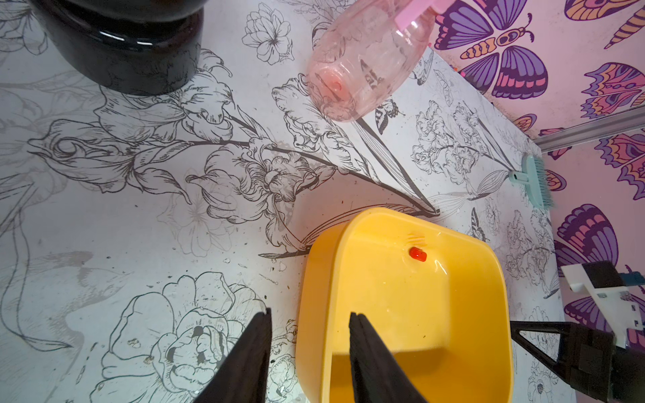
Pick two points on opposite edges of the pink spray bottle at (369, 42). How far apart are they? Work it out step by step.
True size ≈ 7.8 cm
Endpoints: (337, 18), (410, 72)
Apparent size = √((410 - 337)² + (72 - 18)²) = 91 px
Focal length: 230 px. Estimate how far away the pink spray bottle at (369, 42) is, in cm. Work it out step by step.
Distance from the camera = focal length · true size / apparent size = 230 · 7.8 / 91 = 19.7 cm
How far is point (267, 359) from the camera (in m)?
0.088
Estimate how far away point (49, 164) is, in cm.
13.8
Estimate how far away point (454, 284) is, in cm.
29.3
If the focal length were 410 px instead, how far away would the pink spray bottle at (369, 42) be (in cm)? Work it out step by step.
Distance from the camera = focal length · true size / apparent size = 410 · 7.8 / 91 = 35.1 cm
